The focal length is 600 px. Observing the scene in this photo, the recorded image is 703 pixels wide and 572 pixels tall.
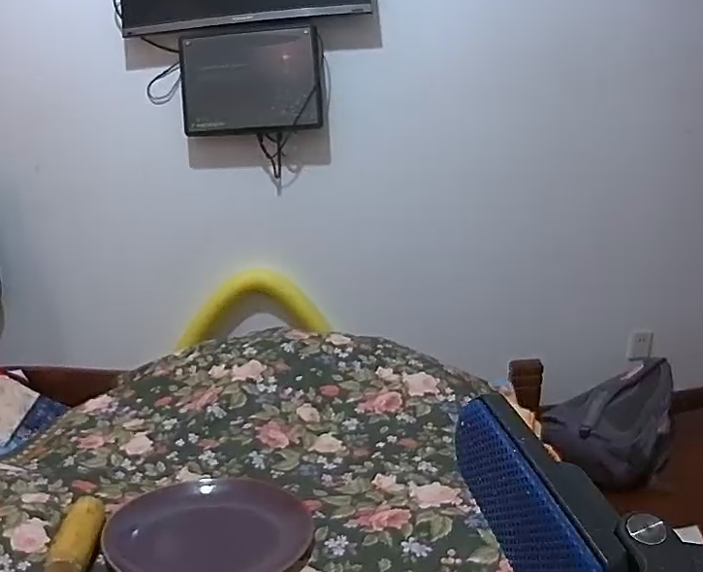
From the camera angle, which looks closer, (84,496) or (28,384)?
(84,496)

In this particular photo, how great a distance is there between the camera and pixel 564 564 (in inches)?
3.38

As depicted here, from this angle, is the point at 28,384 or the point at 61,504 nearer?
the point at 61,504

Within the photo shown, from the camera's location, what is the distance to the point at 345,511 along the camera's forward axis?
59.6 centimetres

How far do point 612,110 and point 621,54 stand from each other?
0.571ft

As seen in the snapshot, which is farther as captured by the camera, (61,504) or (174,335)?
(174,335)

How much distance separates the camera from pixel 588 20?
5.249 feet

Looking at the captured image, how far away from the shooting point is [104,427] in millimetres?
809

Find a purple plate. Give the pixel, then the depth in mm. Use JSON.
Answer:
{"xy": [207, 537], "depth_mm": 532}

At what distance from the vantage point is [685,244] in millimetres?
1770

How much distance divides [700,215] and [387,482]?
1627mm

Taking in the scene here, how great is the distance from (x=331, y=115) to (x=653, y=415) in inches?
49.68

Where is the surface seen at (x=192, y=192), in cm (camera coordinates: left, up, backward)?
(46.9, 27.6, -172.3)

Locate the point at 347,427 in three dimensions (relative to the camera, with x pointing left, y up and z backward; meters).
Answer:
(0.000, -0.188, -0.792)

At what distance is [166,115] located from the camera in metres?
1.666

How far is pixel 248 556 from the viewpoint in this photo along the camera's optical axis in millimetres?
501

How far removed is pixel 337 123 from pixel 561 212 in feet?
2.384

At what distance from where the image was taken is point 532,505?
0.321 ft

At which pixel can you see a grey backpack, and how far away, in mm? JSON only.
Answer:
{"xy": [613, 420], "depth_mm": 1513}
